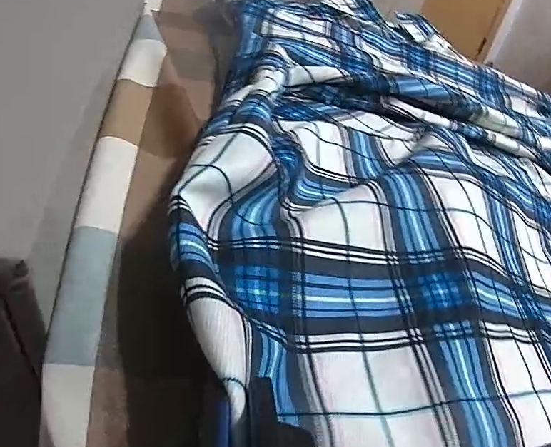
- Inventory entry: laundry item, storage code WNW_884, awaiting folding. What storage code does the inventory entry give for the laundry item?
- WNW_884
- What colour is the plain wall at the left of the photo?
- The wall is grey.
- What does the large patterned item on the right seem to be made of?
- Soft woven fabric.
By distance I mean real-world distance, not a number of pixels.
- I'm wondering how far the point at (x=420, y=396) is from the point at (x=17, y=152).
- about 6.9 inches
- Where along the depth axis is the point at (x=420, y=396), counting from the camera?
- about 5.6 inches
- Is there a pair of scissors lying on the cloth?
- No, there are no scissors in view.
